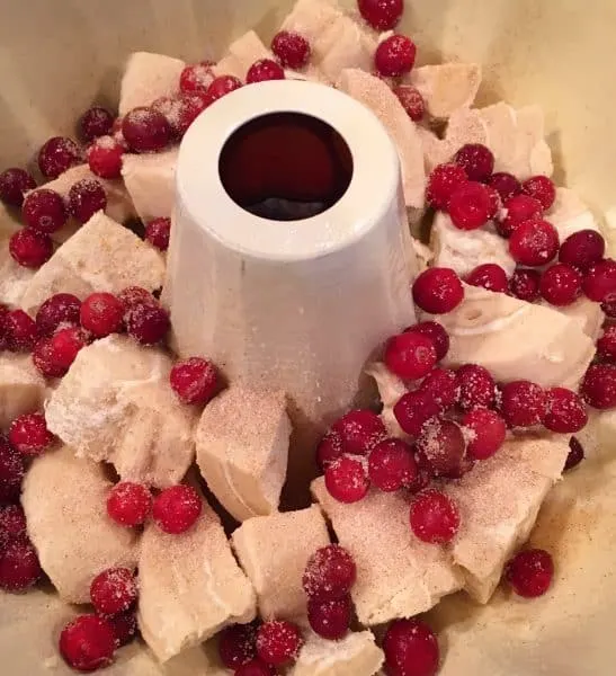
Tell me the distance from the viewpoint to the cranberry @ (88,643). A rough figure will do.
About 42 centimeters.
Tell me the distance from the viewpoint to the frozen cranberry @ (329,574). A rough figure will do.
About 42 centimeters.
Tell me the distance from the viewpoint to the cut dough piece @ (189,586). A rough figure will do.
About 42 centimeters.
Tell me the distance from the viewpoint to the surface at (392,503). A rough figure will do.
About 44 centimeters.
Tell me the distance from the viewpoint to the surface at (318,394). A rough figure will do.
About 45 centimeters.
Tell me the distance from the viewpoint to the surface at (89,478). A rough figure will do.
About 44 centimeters.
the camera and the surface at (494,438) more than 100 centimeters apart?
No.
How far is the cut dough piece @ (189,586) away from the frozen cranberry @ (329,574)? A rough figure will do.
About 4 centimeters.
